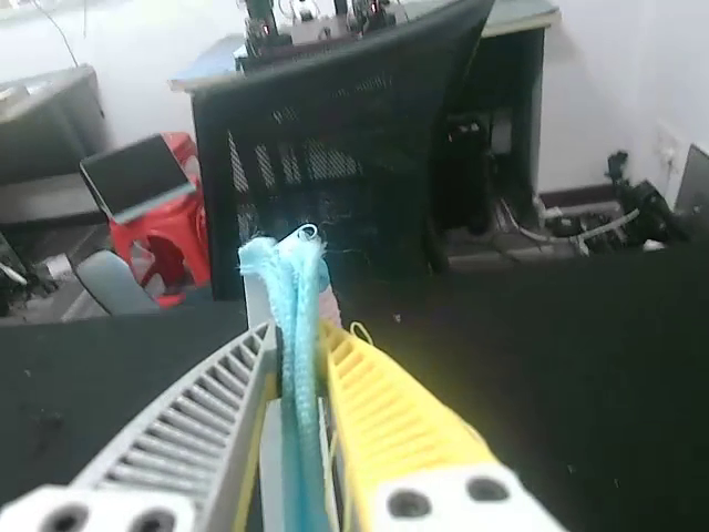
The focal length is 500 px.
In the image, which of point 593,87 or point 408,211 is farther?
point 593,87

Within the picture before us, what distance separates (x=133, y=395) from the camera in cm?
49.7

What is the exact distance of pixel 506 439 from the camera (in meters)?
0.36

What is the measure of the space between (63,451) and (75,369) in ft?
0.39

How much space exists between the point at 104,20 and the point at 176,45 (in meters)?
0.27

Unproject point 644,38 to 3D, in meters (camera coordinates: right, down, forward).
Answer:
(0.826, -0.607, 1.381)

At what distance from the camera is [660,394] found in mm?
364

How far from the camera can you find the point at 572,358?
0.41 meters

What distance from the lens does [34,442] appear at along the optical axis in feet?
1.52

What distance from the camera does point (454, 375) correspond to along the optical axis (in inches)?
16.58

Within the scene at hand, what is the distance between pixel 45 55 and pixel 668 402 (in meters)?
2.17

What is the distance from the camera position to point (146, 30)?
175.7 cm

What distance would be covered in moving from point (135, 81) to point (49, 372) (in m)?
1.58

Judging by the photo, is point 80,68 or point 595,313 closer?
point 595,313

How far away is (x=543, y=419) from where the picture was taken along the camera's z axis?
0.37 meters

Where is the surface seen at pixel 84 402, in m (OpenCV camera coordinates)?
(-0.254, 0.141, 0.499)

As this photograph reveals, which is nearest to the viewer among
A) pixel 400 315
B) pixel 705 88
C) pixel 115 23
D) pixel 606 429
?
pixel 606 429
